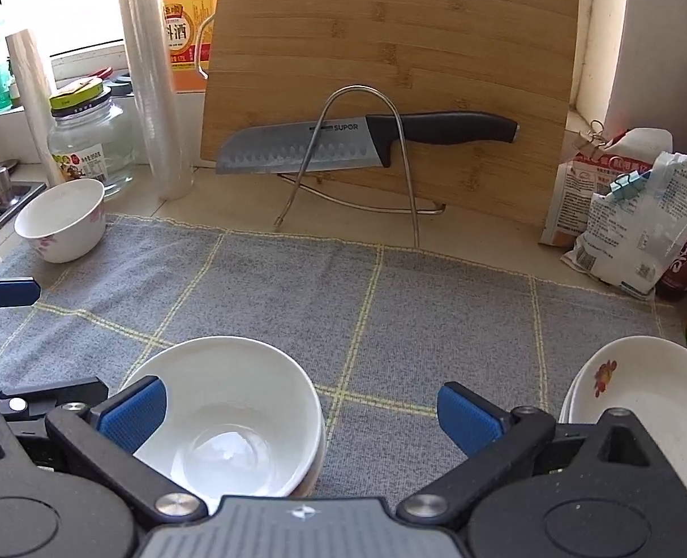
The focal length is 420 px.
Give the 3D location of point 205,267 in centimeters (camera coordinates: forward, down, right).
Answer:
(36.9, -1.0, -12.5)

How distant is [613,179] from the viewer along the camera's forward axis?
0.36 m

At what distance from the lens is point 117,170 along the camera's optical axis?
1.505 ft

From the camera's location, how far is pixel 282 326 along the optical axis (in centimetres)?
31.9

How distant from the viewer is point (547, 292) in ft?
1.16

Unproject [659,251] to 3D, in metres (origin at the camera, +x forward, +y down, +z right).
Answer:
(0.311, -0.026, 0.297)

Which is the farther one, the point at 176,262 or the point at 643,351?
the point at 176,262

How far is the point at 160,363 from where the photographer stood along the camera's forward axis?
204 mm

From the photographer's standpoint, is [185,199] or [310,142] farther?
[185,199]

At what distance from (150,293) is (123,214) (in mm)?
161

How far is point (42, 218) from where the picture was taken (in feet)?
1.23

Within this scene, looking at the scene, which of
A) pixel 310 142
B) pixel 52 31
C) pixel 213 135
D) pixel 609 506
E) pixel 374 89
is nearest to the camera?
pixel 609 506

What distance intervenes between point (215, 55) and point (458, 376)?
0.38 meters

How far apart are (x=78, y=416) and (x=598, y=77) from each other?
52.9cm

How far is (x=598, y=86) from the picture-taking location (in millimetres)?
378

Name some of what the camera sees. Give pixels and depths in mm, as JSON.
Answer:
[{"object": "nested bowls", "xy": [233, 407], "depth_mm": 212}, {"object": "grey checked cloth", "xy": [431, 293], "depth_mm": 350}]

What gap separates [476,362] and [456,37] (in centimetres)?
26.7

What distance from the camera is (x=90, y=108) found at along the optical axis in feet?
1.31
